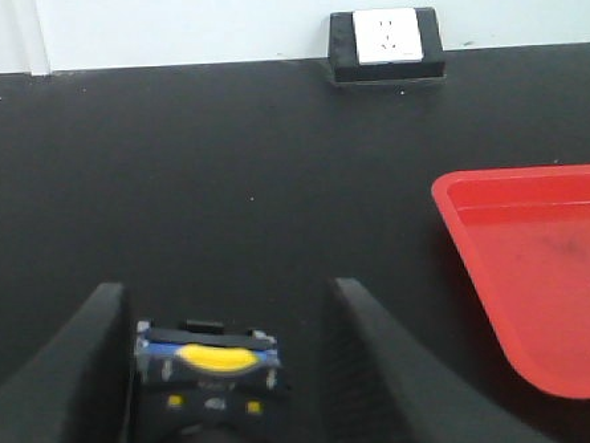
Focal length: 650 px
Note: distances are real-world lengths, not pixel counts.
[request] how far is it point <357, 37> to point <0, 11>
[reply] about 50.2 cm
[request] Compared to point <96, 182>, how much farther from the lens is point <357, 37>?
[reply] about 18.6 cm
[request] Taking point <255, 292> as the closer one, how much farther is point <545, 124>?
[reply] about 22.8 cm
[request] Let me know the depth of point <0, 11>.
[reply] about 87.7 cm
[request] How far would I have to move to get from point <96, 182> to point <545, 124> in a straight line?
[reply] about 52.2 cm
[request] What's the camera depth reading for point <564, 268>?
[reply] about 59.1 cm
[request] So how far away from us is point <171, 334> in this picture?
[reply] about 11.7 cm
